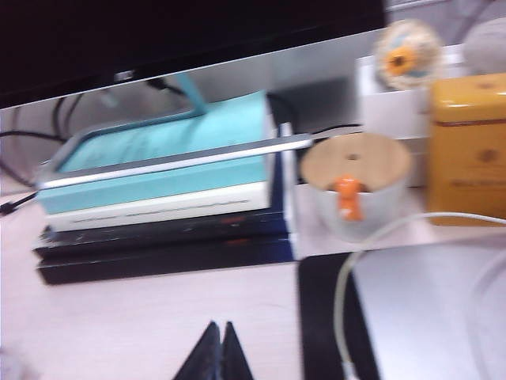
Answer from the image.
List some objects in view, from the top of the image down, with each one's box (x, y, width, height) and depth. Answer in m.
- monitor: [0, 0, 384, 108], 0.362 m
- white box: [356, 45, 114, 142], 0.372 m
- yellow tin box: [428, 73, 78, 153], 0.324 m
- black cable: [146, 78, 40, 19], 0.481 m
- teal book: [36, 92, 238, 123], 0.441 m
- black cable: [62, 93, 22, 44], 0.577 m
- black cable: [267, 93, 33, 38], 0.577 m
- black cable: [52, 97, 14, 42], 0.558 m
- white cup with lid: [301, 133, 111, 109], 0.305 m
- orange figurine: [334, 175, 29, 46], 0.305 m
- black cable: [0, 192, 36, 23], 0.566 m
- white cable: [334, 211, 172, 169], 0.320 m
- black book: [37, 234, 256, 50], 0.377 m
- white cable: [466, 250, 40, 130], 0.283 m
- black mat: [298, 253, 82, 127], 0.345 m

